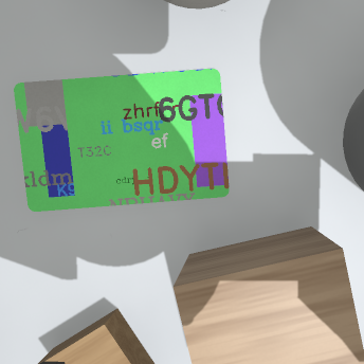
Q1. How far is it from the cube at (273, 336) over to the surface at (304, 106) in centimetres? No need to be exact.
A1. About 10 cm

Q2. The cube at (273, 336) is how far from the camera in centimetres? No need to be exact.
A2. About 14 cm

Q3. Need to know the nearer one: the surface at (347, 320) or the surface at (259, 108).
A3. The surface at (347, 320)

Q4. Need depth of the card at (122, 140) from the camera. Measure in centimetres. No need to be exact.
A4. About 19 cm

Q5. what depth is the surface at (80, 255) at
Measure in centimetres. No need to be exact.
A5. About 20 cm

